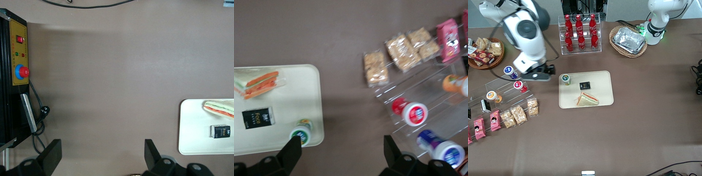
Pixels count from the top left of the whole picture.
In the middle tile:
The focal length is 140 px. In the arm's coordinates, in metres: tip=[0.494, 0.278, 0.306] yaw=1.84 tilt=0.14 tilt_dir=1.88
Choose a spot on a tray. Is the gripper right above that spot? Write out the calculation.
Tray: pixel (289, 95)
Going straight down, the gripper lands at: (336, 93)
Offset right in the image ~ -0.149 m
Offset up in the image ~ 0.000 m
Image right, in the arm's axes = (cos(yaw), sin(yaw)) = (cos(1.84), sin(1.84)) = (-0.266, 0.964)
Image up, in the arm's axes = (-sin(yaw), cos(yaw)) = (-0.964, -0.266)
Move = offset right * image right + offset up * image up = -0.149 * (-0.266, 0.964) + 0.000 * (-0.964, -0.266) = (0.040, -0.144) m
Target = tip + move = (0.494, 0.278) + (0.040, -0.144) = (0.534, 0.134) m
Distance to move = sqrt(0.040**2 + (-0.144)**2) = 0.149 m
Lined up (within 0.02 m)? 0.149 >= 0.02, so no
